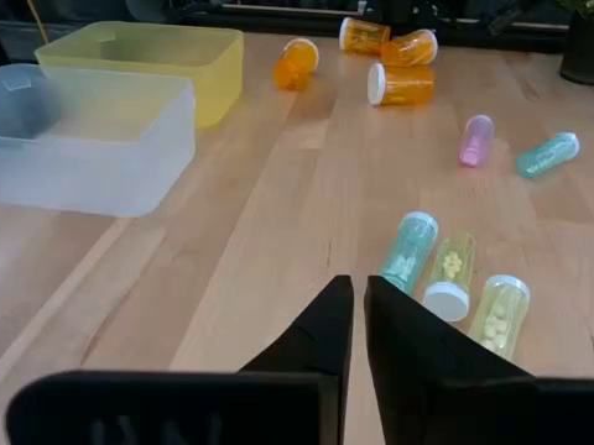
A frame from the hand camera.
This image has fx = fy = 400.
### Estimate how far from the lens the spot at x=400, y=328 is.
7.2 cm

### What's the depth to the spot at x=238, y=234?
31.2 cm

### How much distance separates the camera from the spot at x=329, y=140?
42.4 cm

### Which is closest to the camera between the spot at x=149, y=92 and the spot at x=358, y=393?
The spot at x=358, y=393

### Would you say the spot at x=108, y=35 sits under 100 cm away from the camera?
Yep

